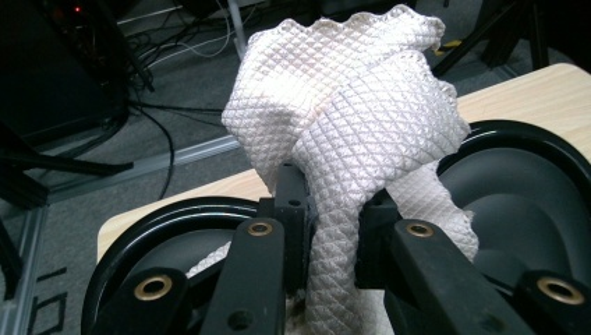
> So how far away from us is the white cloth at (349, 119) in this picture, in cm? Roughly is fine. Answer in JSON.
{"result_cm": 9}
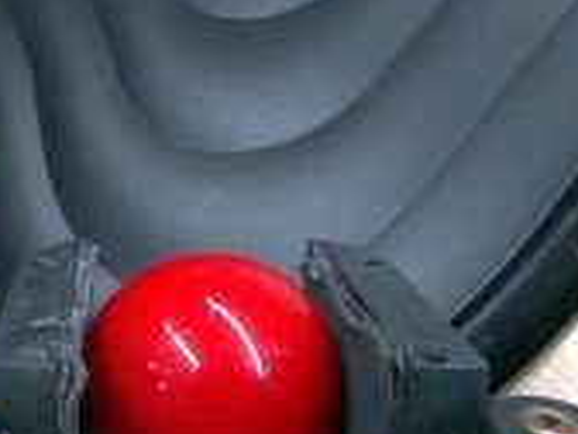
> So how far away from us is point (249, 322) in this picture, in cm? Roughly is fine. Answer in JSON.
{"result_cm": 9}
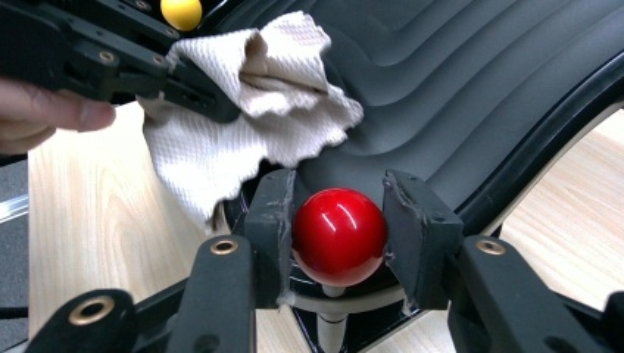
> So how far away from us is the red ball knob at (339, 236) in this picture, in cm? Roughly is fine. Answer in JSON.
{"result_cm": 8}
